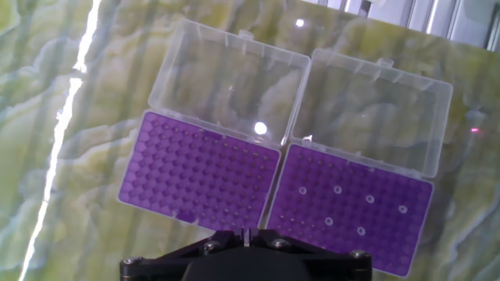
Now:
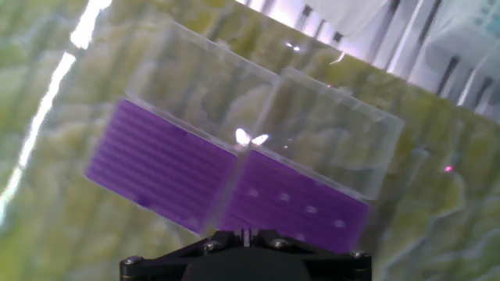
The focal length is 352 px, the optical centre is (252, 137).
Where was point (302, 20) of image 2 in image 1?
out of view
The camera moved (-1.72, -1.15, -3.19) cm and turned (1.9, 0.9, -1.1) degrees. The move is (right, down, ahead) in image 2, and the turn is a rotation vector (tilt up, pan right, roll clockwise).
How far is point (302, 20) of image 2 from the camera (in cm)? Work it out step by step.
Match in image 1: out of view, so can't triangulate
Depth by eye: about 37.3 cm
